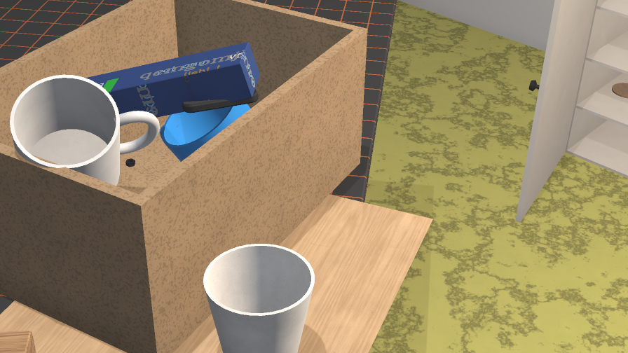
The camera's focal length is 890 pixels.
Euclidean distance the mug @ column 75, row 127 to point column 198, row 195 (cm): 16.4
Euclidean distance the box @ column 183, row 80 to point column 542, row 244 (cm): 157.7
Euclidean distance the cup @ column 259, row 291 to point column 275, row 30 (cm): 33.6
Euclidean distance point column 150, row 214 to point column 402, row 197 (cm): 174.0
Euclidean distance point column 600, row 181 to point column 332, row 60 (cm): 176.6
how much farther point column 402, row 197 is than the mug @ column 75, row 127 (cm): 156.1
